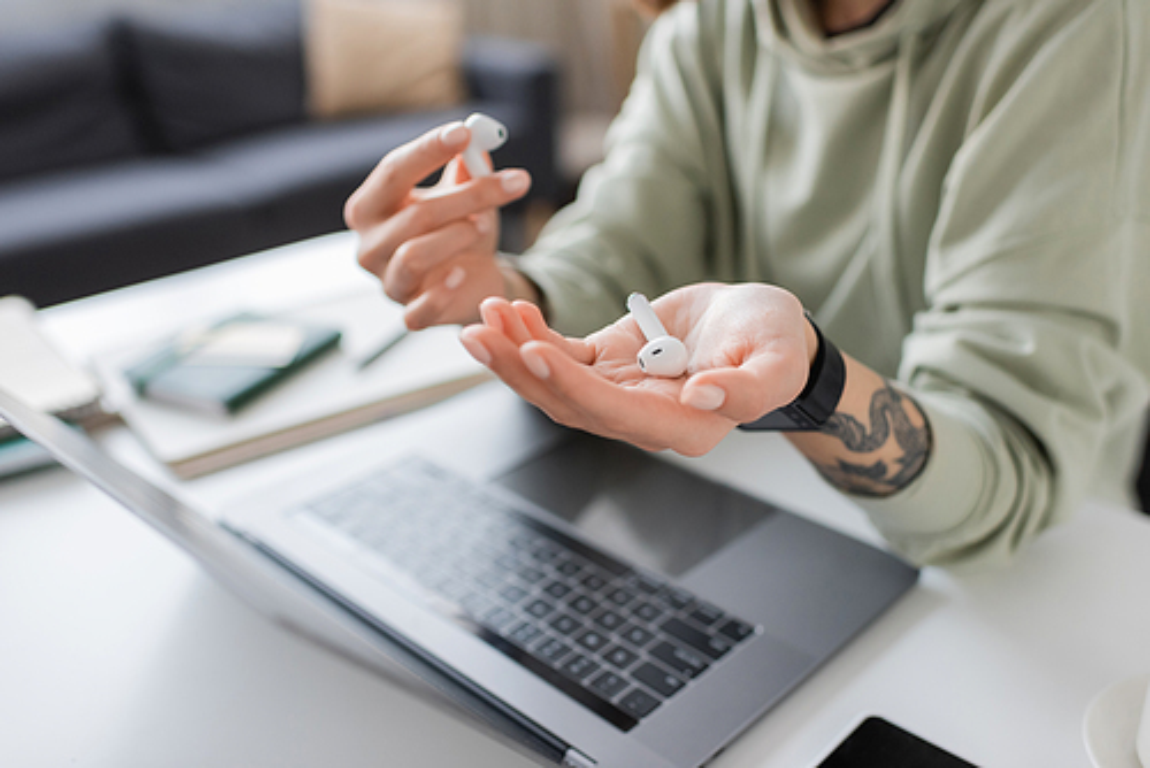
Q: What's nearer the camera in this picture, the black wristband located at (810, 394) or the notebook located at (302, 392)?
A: The black wristband is closer to the camera.
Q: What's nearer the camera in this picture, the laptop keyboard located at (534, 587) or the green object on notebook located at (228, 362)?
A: The laptop keyboard is closer to the camera.
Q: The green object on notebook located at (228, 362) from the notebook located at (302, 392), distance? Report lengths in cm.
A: Roughly 5.9 centimetres.
